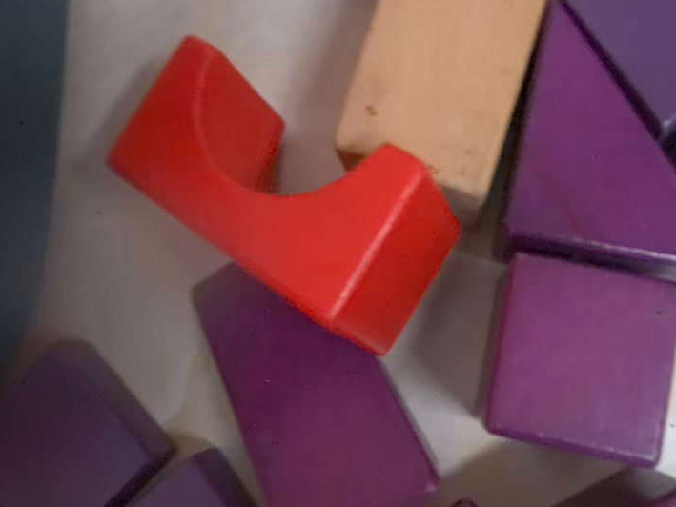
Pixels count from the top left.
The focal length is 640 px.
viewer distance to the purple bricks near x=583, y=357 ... 102 millimeters
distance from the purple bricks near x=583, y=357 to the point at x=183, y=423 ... 86 millimeters
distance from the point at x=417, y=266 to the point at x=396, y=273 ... 6 millimeters
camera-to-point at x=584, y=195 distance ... 106 millimeters
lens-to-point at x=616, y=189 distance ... 105 millimeters
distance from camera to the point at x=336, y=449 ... 116 millimeters
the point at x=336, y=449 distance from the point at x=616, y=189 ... 65 millimeters
